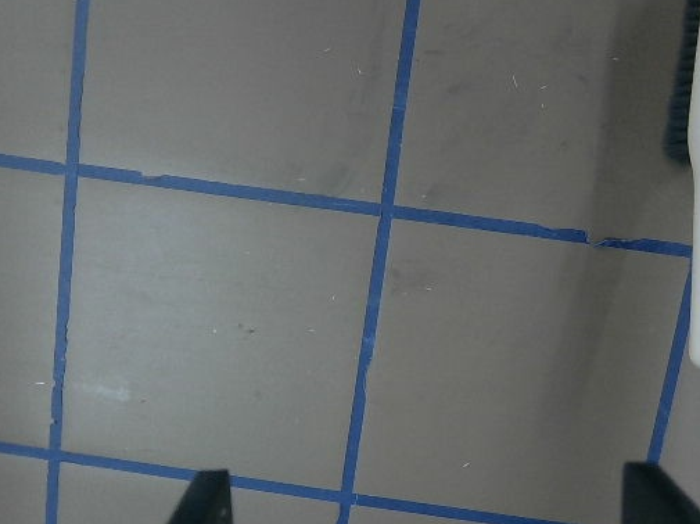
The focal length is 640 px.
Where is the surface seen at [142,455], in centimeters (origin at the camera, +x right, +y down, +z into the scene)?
(-17.1, 16.0, 54.1)

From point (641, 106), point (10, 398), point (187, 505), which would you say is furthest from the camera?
point (10, 398)

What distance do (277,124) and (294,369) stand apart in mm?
192

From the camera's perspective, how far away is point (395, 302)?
1.642ft

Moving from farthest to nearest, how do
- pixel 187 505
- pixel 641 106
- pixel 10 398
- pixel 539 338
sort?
1. pixel 10 398
2. pixel 539 338
3. pixel 641 106
4. pixel 187 505

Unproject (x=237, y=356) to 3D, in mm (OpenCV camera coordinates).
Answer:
(-89, 76, 518)

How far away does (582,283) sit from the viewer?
48.7 cm

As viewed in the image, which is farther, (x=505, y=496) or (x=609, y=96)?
(x=505, y=496)

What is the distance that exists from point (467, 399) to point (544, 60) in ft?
0.870

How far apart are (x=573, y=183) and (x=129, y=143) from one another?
33.6 cm

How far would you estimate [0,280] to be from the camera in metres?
0.522

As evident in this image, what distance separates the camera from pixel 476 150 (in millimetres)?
475

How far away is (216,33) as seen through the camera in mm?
474

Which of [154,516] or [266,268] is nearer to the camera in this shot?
[266,268]

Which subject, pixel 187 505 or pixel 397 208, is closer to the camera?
pixel 187 505

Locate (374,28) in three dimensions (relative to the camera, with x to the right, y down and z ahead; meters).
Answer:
(0.018, -0.170, 0.464)

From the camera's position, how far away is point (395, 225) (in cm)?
49.0

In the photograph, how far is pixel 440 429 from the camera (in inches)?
20.34

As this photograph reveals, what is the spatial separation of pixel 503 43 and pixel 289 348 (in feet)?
0.927

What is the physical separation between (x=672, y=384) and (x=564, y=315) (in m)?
0.103

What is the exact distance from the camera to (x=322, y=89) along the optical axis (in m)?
0.475

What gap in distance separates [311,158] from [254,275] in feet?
0.331

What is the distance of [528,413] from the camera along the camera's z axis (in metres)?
0.509
